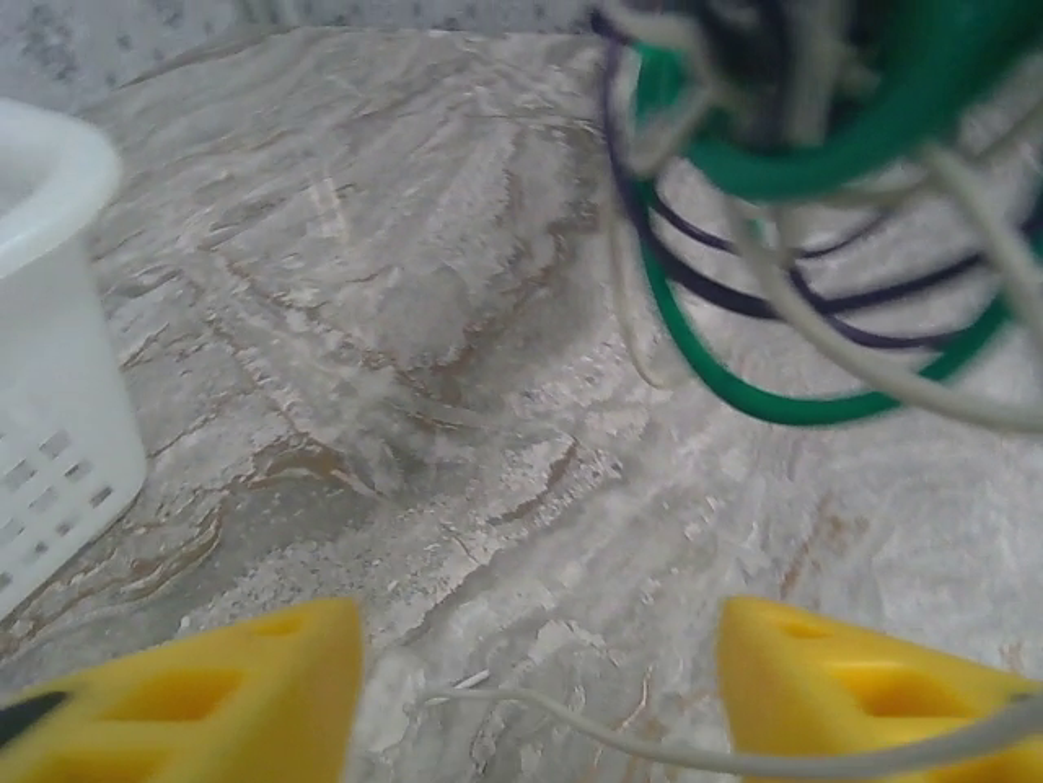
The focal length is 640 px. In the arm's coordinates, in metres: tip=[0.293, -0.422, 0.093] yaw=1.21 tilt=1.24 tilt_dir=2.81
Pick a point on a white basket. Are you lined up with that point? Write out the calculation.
White basket: at (70, 441)
Going straight down, the gripper lands at: (568, 773)
Offset right in the image ≈ -0.124 m
Offset up in the image ≈ 0.064 m
Image right, in the arm's axes = (cos(yaw), sin(yaw)) = (cos(1.21), sin(1.21)) = (0.353, 0.936)
Image up, in the arm's axes = (-sin(yaw), cos(yaw)) = (-0.936, 0.353)
Move = offset right × image right + offset up × image up = -0.124 × (0.353, 0.936) + 0.064 × (-0.936, 0.353) = (-0.104, -0.093) m
Target = tip + move = (0.293, -0.422) + (-0.104, -0.093) = (0.189, -0.515) m
Length of the move = √((-0.104)² + (-0.093)²) = 0.140 m
Lined up (within 0.02 m)? 0.140 ≥ 0.02, so no
